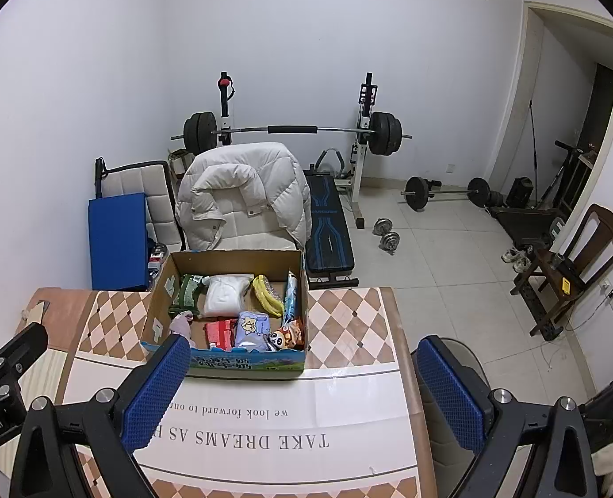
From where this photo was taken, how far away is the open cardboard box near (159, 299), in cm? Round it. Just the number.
55

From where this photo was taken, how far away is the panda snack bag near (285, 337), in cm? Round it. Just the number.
52

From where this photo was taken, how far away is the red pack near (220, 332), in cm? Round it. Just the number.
55

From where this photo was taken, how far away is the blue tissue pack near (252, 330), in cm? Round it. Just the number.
55

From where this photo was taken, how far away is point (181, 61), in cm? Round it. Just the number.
150

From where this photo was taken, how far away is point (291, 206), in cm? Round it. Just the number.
118

